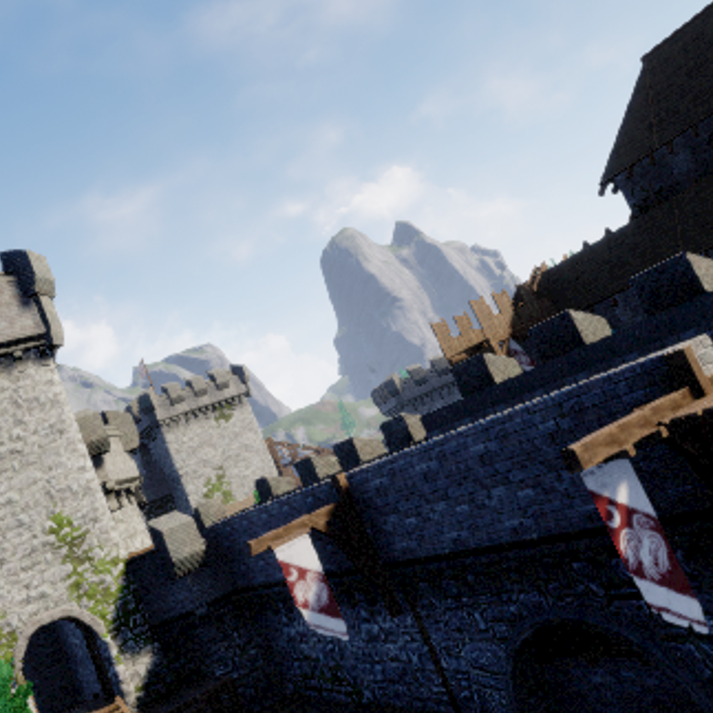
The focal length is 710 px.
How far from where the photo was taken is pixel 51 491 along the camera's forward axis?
24.6m

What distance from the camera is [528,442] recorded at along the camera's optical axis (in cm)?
1472

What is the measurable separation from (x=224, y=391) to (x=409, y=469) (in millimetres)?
50807

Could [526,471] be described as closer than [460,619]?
Yes

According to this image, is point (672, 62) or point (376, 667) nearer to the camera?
point (376, 667)

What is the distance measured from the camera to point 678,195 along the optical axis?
38.6m

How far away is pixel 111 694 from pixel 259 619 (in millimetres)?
6039

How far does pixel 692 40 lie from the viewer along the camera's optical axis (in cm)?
4026

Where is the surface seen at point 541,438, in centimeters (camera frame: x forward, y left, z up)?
(1446, -349, -164)

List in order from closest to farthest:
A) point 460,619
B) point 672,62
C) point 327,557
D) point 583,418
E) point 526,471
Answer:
point 583,418 → point 526,471 → point 460,619 → point 327,557 → point 672,62

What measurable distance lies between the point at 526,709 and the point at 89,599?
15.3 m

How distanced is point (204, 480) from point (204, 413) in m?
6.27

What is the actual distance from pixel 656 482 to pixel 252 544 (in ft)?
30.2

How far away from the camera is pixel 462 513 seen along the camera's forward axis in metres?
16.5

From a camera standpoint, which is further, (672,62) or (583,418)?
(672,62)

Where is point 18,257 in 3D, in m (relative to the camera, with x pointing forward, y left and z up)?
(26.33, 13.39, 3.89)

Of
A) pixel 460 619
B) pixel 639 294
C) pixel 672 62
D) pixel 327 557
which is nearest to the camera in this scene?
pixel 639 294

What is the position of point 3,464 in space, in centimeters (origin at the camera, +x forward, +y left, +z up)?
(2397, 1292, -397)

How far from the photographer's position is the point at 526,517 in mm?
15208

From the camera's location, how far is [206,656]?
83.1ft

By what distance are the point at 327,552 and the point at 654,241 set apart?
26577mm

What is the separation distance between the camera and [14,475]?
947 inches

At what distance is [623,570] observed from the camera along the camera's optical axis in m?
14.4
